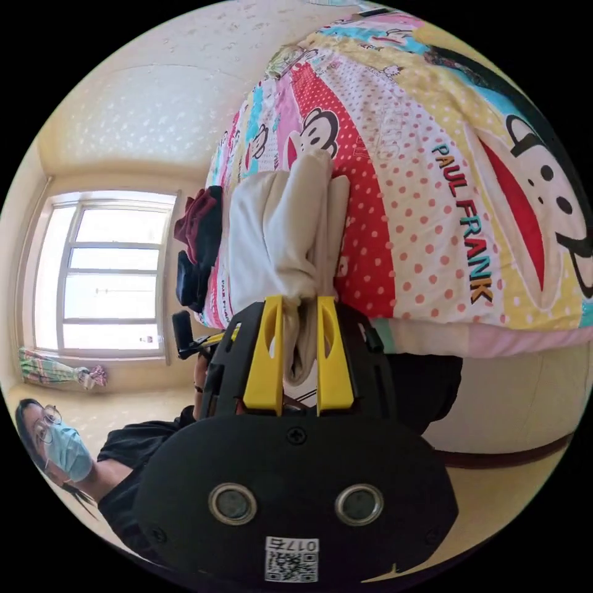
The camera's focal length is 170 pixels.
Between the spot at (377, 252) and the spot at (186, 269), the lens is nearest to the spot at (377, 252).
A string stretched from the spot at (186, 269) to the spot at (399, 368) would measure 37.4 inches.
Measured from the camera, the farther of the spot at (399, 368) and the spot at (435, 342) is the spot at (399, 368).
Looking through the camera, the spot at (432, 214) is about 4.7 inches away.
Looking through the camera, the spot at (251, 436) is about 1.7 inches away.
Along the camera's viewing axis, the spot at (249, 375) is 2.7 inches out.
